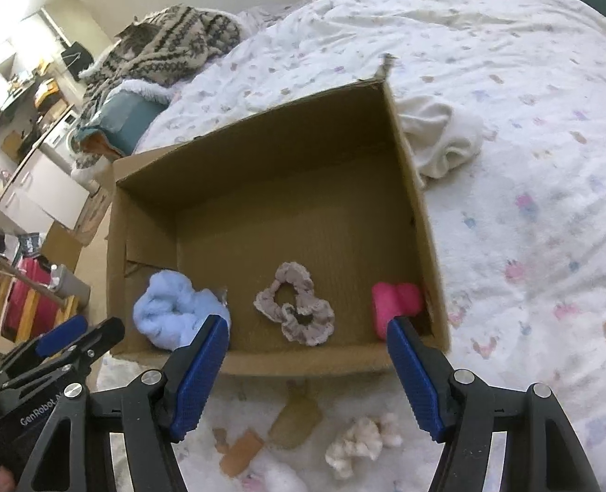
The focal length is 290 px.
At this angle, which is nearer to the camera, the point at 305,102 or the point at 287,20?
the point at 305,102

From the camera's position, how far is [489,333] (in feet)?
0.608

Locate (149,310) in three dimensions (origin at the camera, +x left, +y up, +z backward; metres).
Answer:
(0.143, -0.059, -0.235)

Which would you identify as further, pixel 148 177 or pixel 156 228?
pixel 156 228

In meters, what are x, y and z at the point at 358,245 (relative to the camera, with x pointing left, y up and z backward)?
(-0.050, 0.000, -0.257)

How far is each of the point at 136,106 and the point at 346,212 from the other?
60.9 cm

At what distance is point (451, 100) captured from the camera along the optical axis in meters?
0.323

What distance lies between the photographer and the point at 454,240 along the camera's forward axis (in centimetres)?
23.9

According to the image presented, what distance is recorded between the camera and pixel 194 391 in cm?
7.7

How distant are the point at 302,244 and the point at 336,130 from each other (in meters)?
0.112

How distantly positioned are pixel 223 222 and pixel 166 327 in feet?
0.440

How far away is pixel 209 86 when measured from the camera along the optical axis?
2.110ft

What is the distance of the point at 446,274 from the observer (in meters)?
0.229

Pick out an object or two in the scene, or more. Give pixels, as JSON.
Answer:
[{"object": "box", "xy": [409, 185]}]

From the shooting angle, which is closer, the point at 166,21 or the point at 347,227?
the point at 347,227

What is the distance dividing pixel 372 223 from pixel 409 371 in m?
0.183

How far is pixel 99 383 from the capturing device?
0.299m

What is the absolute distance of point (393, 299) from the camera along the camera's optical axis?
201mm
